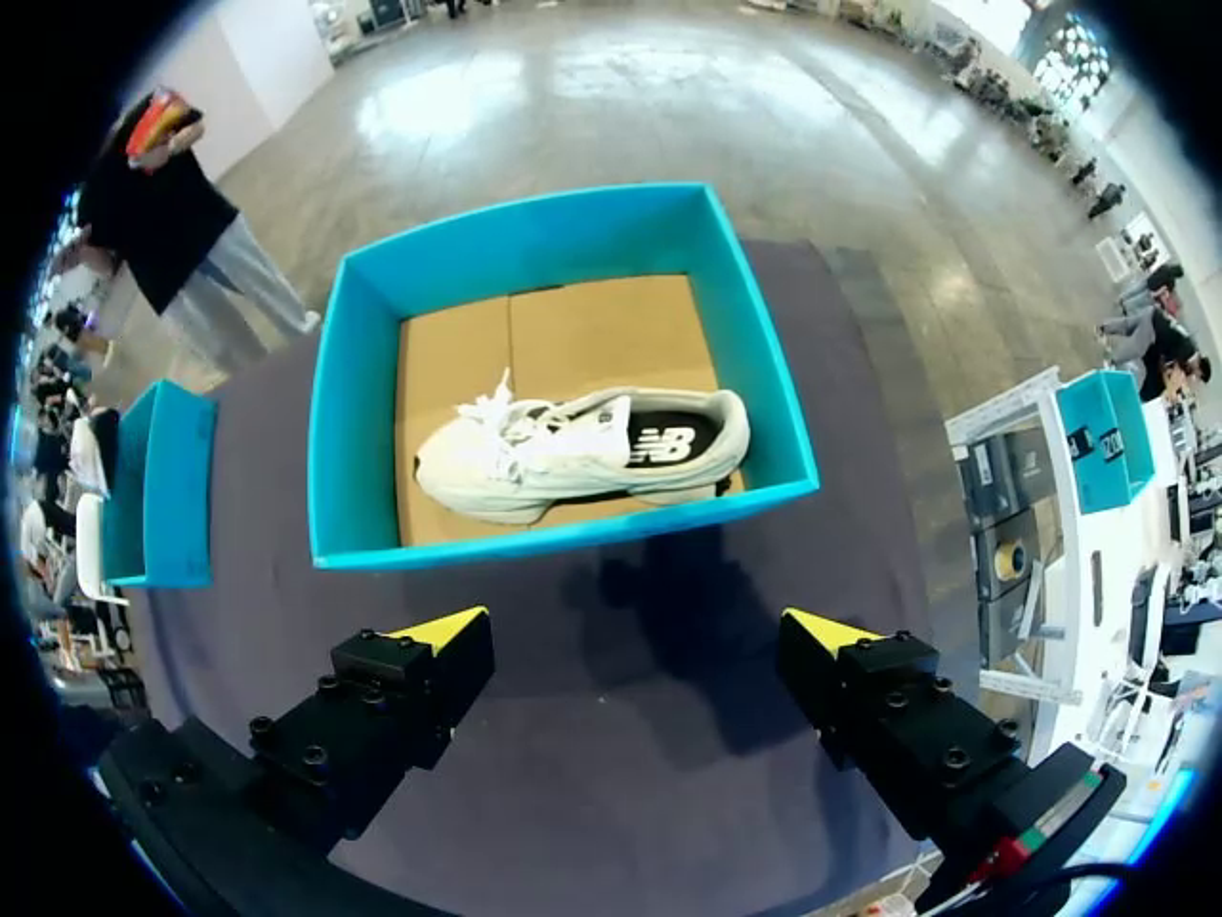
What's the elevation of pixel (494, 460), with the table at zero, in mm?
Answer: 85 mm
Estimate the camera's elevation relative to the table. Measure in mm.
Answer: 381 mm
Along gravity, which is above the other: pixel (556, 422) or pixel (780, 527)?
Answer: pixel (556, 422)
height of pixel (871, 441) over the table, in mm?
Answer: 0 mm
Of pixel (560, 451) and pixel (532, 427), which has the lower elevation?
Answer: pixel (532, 427)
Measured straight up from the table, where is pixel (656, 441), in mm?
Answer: 51 mm
